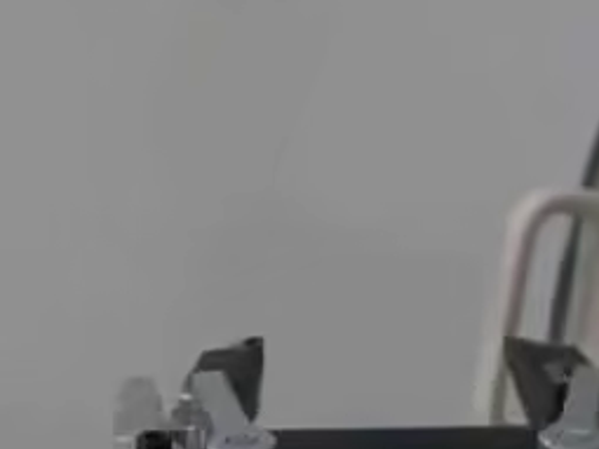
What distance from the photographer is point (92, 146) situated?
587mm

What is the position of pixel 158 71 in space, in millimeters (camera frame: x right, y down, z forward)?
(-103, -113, 572)

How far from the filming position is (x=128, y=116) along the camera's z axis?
1.903 ft

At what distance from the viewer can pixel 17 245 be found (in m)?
0.60

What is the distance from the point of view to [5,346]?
617 millimetres

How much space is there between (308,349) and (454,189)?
164 mm

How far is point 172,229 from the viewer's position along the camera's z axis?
0.59m

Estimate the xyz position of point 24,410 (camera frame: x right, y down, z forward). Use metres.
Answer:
(-0.212, 0.143, 0.622)

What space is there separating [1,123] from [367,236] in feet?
0.95

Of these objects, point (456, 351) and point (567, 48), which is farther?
point (456, 351)

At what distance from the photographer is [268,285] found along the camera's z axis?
1.934 feet

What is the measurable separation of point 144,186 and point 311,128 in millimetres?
133

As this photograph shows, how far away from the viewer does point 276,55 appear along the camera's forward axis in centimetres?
56.1

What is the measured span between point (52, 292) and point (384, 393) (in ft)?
0.87

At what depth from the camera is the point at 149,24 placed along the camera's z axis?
1.863ft

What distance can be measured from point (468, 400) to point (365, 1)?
1.018 feet

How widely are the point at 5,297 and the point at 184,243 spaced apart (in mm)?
147

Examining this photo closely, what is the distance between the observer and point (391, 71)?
1.827 feet

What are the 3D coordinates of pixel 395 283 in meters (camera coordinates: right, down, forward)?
(0.073, 0.043, 0.584)
